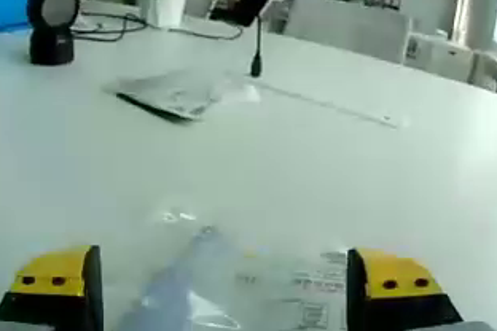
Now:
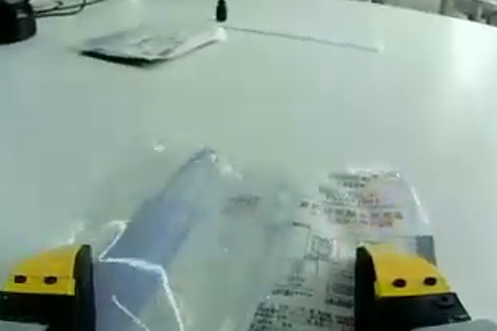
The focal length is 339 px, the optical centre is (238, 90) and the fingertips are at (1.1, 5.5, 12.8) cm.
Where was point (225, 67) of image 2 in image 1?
[253, 134]
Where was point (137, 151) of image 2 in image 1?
[155, 215]
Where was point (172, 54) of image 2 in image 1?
[204, 114]
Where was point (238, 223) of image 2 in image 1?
[240, 301]
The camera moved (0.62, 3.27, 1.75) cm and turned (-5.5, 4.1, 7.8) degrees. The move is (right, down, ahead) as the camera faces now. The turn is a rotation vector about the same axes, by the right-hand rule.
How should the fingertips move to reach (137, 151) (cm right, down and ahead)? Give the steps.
Match in image 1: (155, 215)
Lens distortion: too large to triangulate
Depth ~ 19.7 cm
Right of the camera ~ -6.1 cm
Down from the camera ~ 3.7 cm
From the fingertips = (right, down, depth) - fingertips = (-6.1, 3.7, 19.7) - (1.1, 5.5, 12.8) = (-7.2, -1.8, 6.9) cm
Between the fingers? no
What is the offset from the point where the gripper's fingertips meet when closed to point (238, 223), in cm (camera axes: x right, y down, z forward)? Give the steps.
Match in image 1: (240, 301)
Lens distortion: too large to triangulate
Depth ~ 13.6 cm
Right of the camera ~ 0.0 cm
Down from the camera ~ 5.6 cm
From the fingertips = (right, down, depth) - fingertips = (0.0, 5.6, 13.6) - (1.1, 5.5, 12.8) = (-1.1, 0.1, 0.8) cm
Between the fingers? maybe
